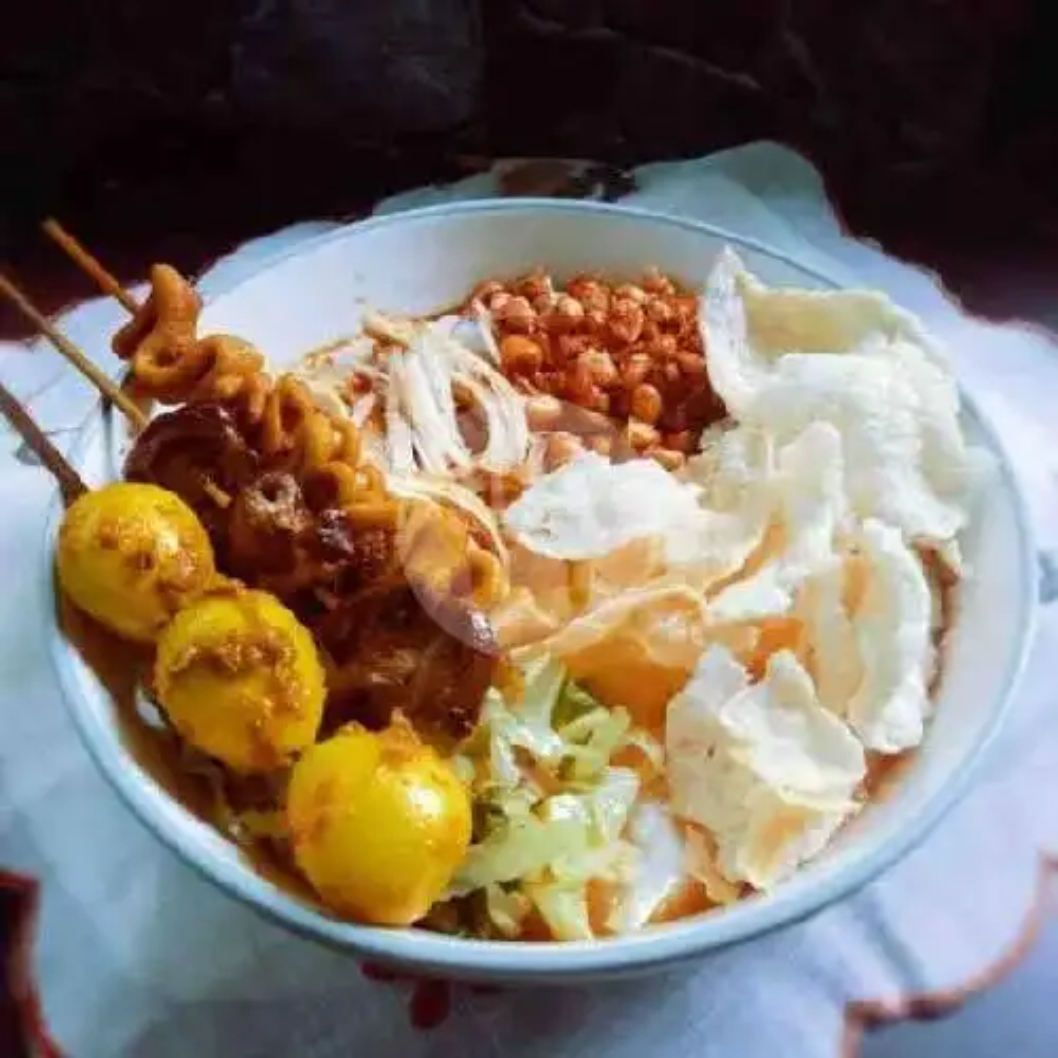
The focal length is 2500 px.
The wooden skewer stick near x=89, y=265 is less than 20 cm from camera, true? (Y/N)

N

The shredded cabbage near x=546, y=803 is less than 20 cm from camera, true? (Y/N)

N

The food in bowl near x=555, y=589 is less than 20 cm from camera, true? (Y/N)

N

